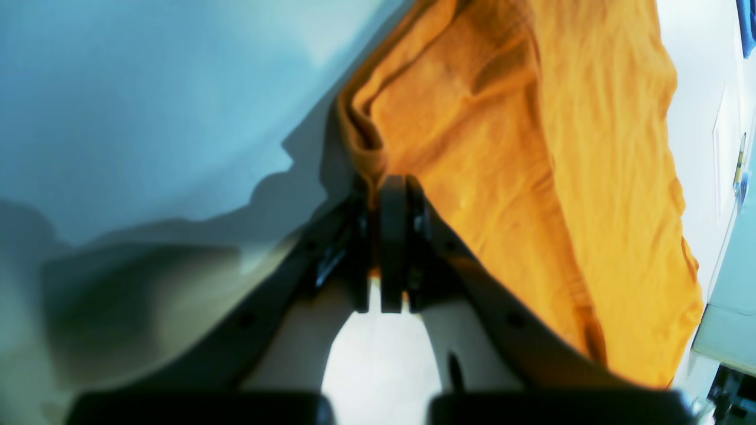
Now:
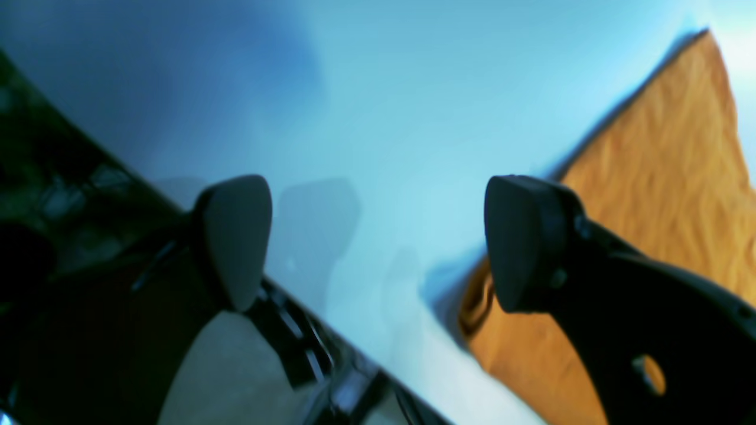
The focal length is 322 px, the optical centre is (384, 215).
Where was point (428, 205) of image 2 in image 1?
out of view
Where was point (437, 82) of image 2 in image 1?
out of view
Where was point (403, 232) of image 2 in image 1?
out of view
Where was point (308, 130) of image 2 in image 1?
out of view
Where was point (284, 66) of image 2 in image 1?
out of view
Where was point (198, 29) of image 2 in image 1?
out of view
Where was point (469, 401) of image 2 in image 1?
out of view
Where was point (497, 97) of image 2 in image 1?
out of view
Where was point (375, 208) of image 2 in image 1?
out of view
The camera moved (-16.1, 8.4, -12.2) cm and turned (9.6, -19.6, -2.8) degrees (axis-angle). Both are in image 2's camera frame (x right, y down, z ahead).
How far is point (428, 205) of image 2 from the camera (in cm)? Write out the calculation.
In image 1: out of view, so can't triangulate
Depth ≈ 20.0 cm
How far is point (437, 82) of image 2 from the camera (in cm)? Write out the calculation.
In image 1: out of view, so can't triangulate
Depth ≈ 19.9 cm
